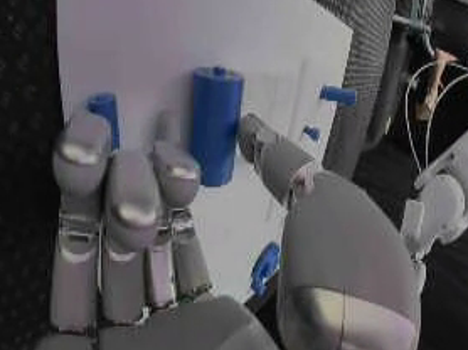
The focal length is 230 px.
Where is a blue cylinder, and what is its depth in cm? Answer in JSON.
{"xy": [216, 91], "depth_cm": 13.1}
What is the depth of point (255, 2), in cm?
15.3
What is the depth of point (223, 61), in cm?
15.5
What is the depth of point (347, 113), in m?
0.411
